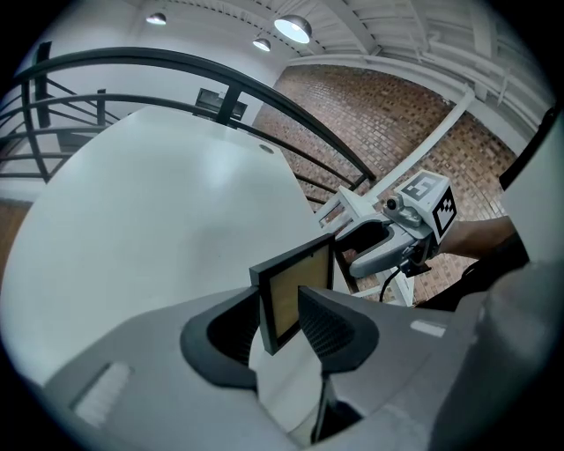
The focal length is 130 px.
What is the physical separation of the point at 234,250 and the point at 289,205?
0.195 meters

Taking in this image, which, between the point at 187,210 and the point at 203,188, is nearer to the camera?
the point at 187,210

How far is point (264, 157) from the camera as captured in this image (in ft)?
1.448

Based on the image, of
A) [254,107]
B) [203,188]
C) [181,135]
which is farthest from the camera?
[254,107]

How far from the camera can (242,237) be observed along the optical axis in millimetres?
205

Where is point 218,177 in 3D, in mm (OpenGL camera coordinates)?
(-134, 99, -254)

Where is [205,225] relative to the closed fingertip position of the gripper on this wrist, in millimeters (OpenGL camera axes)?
(-120, 52, -70)

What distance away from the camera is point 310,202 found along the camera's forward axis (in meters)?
2.056

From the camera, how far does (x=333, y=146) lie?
0.829 metres

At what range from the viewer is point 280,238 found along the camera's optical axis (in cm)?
25.1

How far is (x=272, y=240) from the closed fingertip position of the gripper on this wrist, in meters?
0.133

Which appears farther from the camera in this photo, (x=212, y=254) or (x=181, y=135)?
(x=181, y=135)

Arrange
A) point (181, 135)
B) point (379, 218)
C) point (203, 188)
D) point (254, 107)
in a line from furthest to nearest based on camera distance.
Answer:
point (254, 107) > point (181, 135) > point (203, 188) > point (379, 218)

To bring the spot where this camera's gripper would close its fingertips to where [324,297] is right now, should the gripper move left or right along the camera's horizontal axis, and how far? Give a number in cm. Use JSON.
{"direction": "right", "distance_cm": 1.8}

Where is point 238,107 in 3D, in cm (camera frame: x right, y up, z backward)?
(-157.2, 424.4, -372.9)

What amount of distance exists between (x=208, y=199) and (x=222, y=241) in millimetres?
84

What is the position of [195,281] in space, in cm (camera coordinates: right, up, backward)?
(-10.0, -6.6, -13.1)

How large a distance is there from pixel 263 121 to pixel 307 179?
13.986ft

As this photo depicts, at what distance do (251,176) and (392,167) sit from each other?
1.579m

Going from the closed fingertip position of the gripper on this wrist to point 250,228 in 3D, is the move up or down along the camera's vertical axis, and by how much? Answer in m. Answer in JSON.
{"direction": "up", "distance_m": 0.047}

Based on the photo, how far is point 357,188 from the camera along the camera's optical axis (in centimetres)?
142.2

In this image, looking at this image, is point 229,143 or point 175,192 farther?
point 229,143

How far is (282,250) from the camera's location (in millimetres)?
235

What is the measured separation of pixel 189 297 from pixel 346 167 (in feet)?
6.378

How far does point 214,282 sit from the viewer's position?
5.65 inches

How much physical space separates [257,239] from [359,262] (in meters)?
0.156

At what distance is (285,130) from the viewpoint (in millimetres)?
2818
